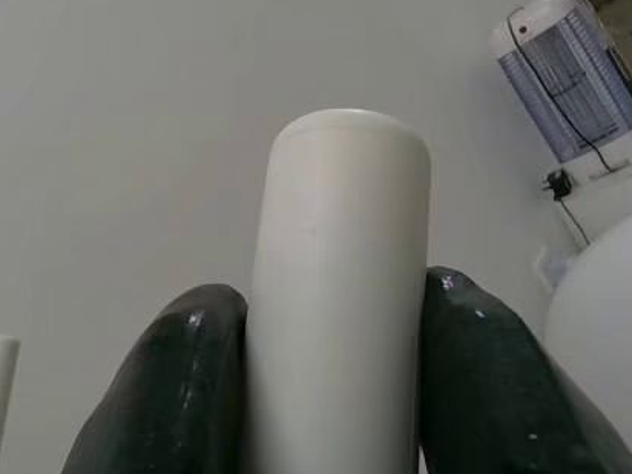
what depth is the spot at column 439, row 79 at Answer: 34.3 inches
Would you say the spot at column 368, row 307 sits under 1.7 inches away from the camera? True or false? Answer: False
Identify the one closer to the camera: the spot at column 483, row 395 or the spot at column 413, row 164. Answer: The spot at column 483, row 395
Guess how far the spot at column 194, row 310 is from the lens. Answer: 3.0 inches
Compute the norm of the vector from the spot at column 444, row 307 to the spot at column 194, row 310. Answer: 1.3 inches
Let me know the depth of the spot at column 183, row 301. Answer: 3.2 inches
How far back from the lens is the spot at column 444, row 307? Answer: 3.3 inches
